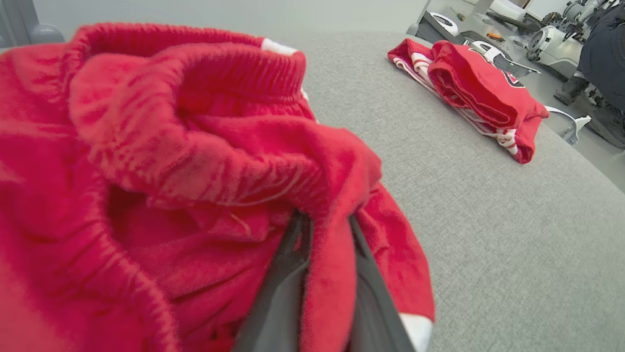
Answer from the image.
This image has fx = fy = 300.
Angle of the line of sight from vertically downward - 45°
